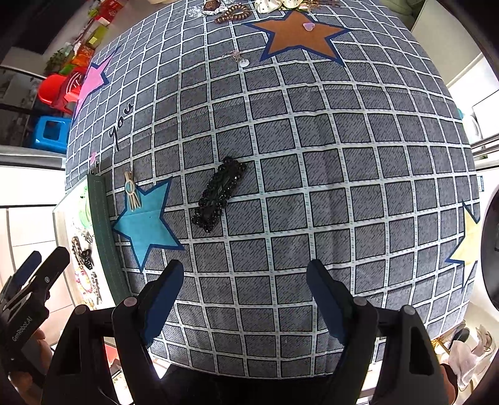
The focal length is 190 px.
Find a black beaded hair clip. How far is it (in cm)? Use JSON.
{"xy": [220, 194], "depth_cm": 19.0}
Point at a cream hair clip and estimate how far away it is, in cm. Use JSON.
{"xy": [132, 189], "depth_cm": 22.5}
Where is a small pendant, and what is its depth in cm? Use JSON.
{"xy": [240, 59], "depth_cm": 18.5}
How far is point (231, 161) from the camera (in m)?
0.189
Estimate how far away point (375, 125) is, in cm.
15.4
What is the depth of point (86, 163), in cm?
25.9
